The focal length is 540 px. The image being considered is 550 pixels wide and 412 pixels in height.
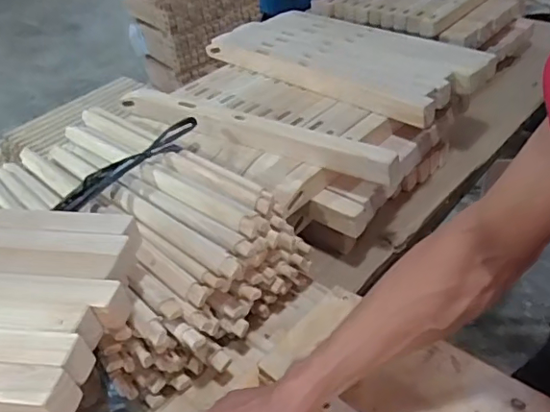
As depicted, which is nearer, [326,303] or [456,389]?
[456,389]

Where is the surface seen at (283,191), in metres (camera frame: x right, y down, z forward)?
(0.012, -0.021, 0.773)

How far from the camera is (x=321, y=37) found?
1073 mm

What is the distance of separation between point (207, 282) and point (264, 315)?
0.139 meters

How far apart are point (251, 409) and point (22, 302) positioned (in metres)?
0.234

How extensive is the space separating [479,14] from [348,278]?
72.2 cm

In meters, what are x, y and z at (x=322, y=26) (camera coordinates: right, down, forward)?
(0.102, -0.384, 1.141)

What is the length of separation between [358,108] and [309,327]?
41.1cm

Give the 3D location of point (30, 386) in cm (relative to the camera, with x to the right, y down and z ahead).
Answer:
(-19.0, 14.1, 42.3)

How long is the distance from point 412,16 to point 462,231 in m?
0.811

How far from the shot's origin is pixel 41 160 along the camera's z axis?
2.674ft

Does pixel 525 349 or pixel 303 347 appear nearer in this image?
pixel 303 347

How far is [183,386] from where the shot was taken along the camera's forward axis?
682 mm

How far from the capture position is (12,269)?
539 mm

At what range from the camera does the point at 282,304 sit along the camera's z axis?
0.772 m

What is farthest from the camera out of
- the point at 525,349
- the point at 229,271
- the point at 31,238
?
the point at 525,349

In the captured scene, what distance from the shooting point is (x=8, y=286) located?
0.518 m

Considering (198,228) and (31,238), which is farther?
(198,228)

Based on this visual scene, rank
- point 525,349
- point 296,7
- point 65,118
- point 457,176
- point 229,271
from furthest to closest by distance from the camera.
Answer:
point 65,118, point 525,349, point 296,7, point 457,176, point 229,271

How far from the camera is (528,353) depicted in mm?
1607

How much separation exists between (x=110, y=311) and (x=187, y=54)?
214.5 centimetres

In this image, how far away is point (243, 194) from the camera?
0.720 meters

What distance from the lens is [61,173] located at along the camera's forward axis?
0.794m
